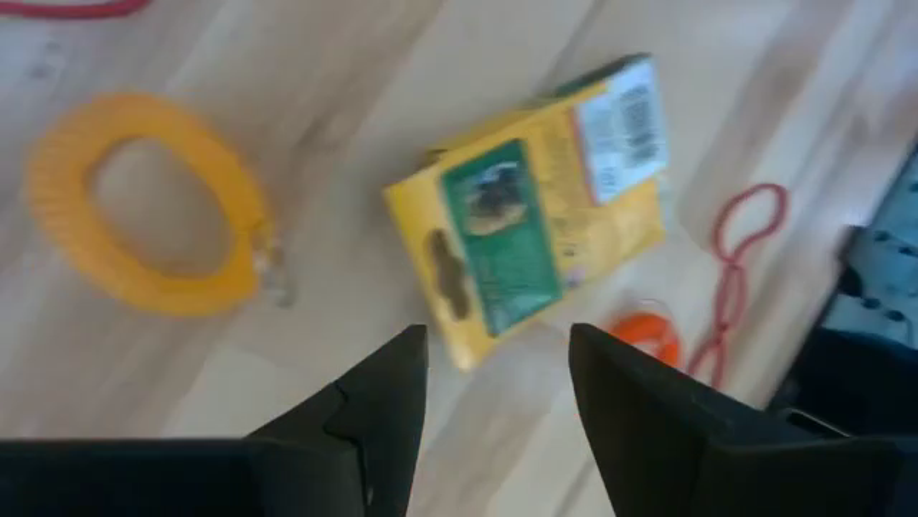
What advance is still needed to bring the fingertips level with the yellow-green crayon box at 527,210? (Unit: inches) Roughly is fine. 2
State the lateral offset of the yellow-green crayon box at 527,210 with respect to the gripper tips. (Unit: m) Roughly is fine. 0.01 right
